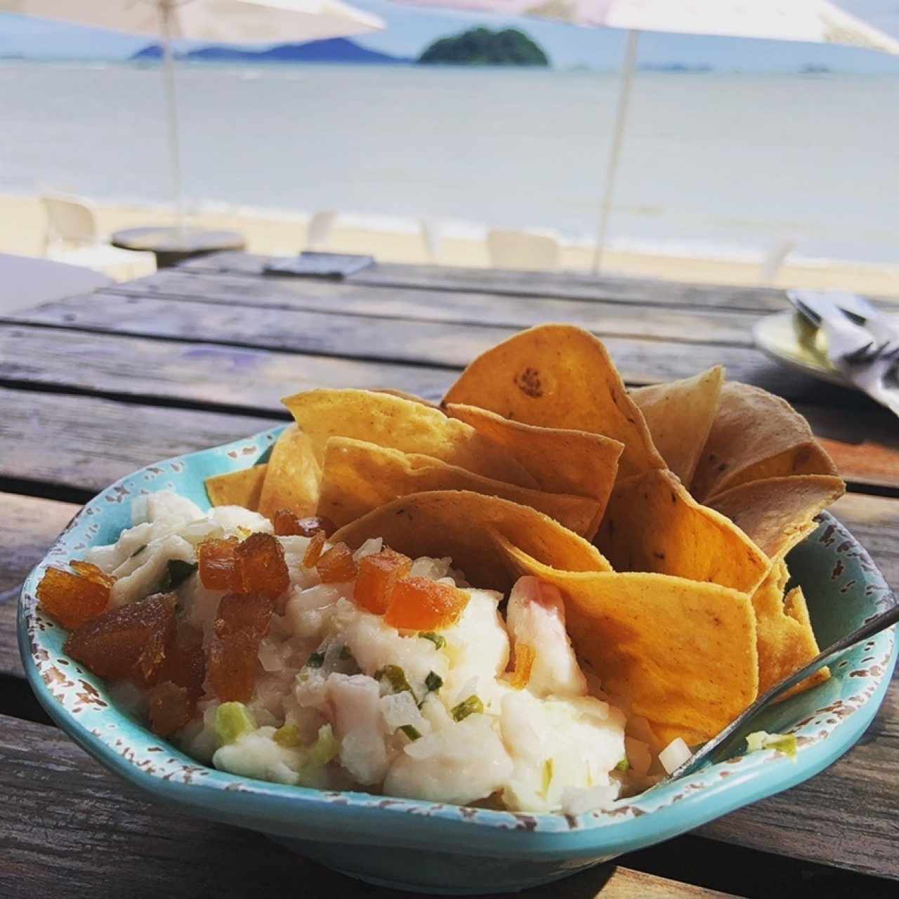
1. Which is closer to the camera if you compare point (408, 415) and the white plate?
point (408, 415)
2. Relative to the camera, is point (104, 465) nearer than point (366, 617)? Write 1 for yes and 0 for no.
0
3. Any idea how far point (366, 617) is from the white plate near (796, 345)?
463 mm
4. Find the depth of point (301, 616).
749 mm
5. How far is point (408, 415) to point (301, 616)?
140 mm
